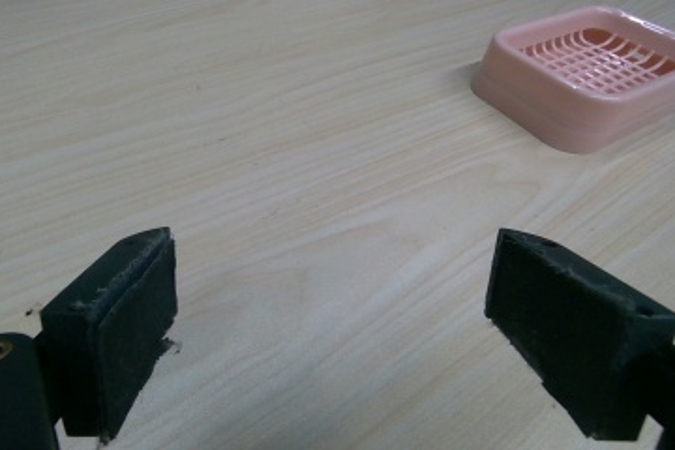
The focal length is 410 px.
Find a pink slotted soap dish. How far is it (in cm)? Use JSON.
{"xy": [587, 74], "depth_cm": 25.3}
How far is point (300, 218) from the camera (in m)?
0.19
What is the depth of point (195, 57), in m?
0.27
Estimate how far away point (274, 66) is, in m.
0.27
